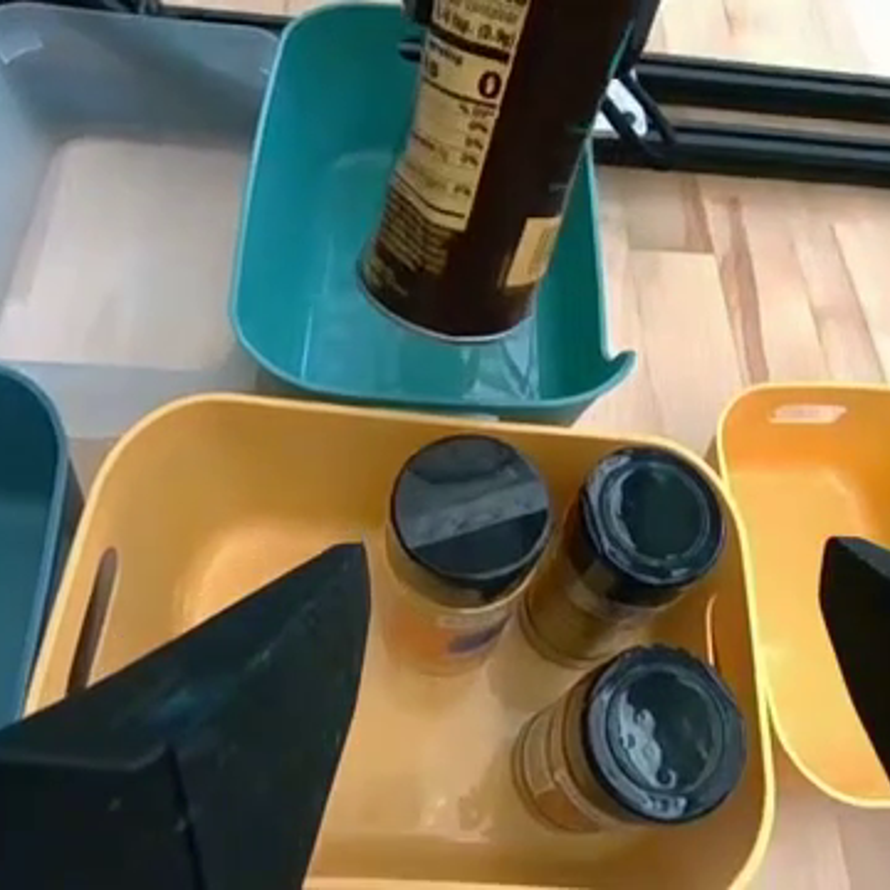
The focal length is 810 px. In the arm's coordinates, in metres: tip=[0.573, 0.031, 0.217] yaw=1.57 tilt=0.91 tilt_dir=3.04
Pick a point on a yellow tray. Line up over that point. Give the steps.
Yellow tray: pixel (199, 557)
Where the gripper would land: (472, 803)
Gap right in the picture ≈ -0.107 m
Gap up in the picture ≈ 0.080 m
Picture right, in the arm's axes = (cos(yaw), sin(yaw)) = (cos(1.57), sin(1.57)) = (0.001, 1.000)
Picture up, in the arm's axes = (-sin(yaw), cos(yaw)) = (-1.000, 0.001)
Move = gap right × picture right + gap up × picture up = -0.107 × (0.001, 1.000) + 0.080 × (-1.000, 0.001) = (-0.080, -0.107) m
Target = tip + move = (0.573, 0.031) + (-0.080, -0.107) = (0.493, -0.076) m
Distance to move = √((-0.080)² + (-0.107)²) = 0.134 m
Lined up already (within 0.02 m)? 0.134 ≥ 0.02, so no
